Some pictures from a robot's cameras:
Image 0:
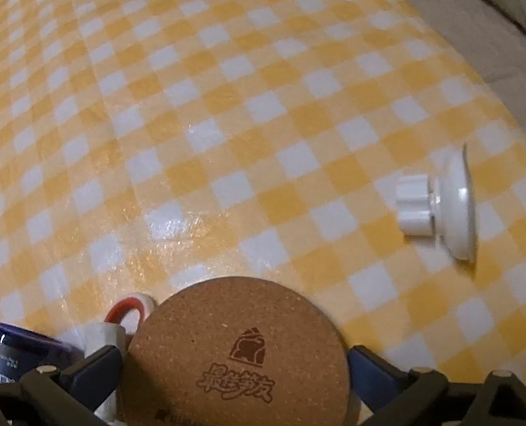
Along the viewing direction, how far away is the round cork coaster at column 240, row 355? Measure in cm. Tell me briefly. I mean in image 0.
It's about 12.9 cm away.
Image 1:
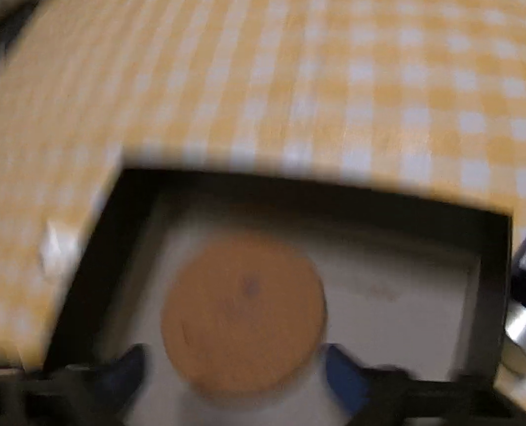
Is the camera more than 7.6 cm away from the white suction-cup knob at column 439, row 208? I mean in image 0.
Yes
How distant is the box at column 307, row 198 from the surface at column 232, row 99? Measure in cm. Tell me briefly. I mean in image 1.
About 13.4 cm, straight-line.
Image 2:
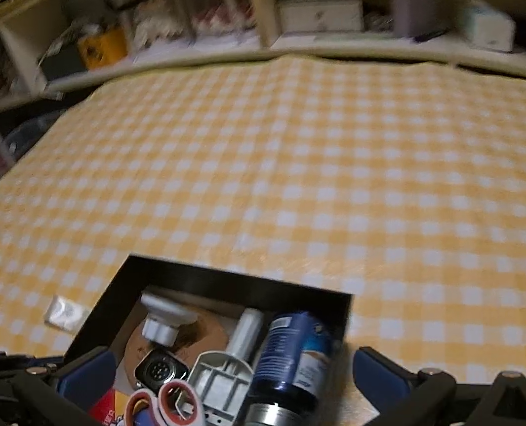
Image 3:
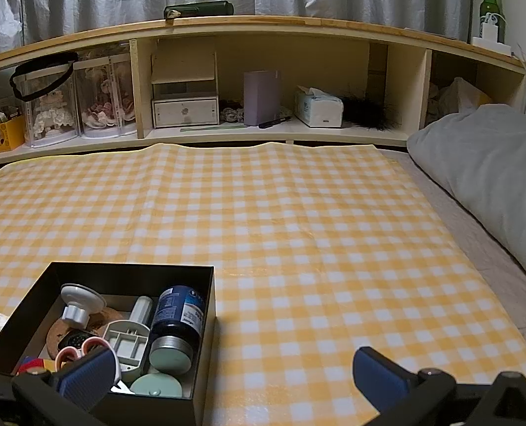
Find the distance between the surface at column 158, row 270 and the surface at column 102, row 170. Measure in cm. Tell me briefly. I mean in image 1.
About 12.1 cm.
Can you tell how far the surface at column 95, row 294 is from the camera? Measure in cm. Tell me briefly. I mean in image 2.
Maybe 36.5 cm.
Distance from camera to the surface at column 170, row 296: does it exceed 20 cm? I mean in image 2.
Yes
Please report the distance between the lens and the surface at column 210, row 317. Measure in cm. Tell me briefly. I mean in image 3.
Somewhere near 36.0 cm.
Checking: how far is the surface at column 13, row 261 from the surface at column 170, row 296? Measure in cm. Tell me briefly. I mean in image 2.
Approximately 26.7 cm.
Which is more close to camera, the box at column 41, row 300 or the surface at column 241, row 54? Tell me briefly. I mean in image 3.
Should be the box at column 41, row 300.
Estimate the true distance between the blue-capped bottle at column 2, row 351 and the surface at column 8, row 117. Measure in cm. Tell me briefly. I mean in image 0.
Around 20.0 cm.
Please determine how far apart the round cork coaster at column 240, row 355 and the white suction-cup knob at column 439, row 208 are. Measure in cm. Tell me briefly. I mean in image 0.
Approximately 10.6 cm.
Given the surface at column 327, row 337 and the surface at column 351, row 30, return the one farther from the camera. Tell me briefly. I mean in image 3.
I think the surface at column 351, row 30.
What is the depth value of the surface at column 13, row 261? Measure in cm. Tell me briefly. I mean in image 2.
Roughly 41.7 cm from the viewpoint.
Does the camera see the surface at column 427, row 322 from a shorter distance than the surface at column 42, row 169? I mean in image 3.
Yes
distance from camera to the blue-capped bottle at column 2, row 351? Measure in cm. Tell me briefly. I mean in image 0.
Roughly 12.7 cm from the viewpoint.
